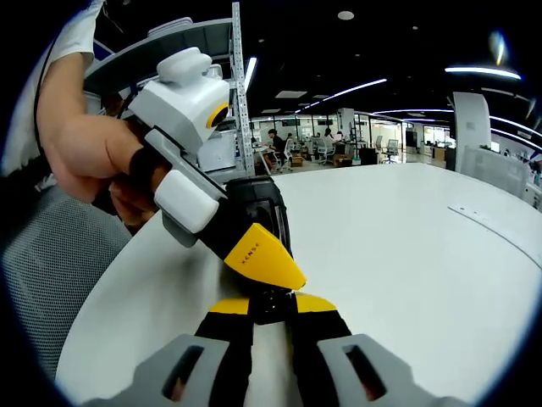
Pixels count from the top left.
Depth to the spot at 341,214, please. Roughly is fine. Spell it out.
twenty-five centimetres
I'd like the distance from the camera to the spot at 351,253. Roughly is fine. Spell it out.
seventeen centimetres
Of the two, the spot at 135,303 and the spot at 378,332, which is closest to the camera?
the spot at 378,332
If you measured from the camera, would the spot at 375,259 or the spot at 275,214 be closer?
the spot at 275,214
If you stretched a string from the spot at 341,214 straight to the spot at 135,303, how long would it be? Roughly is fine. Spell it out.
twenty-eight centimetres
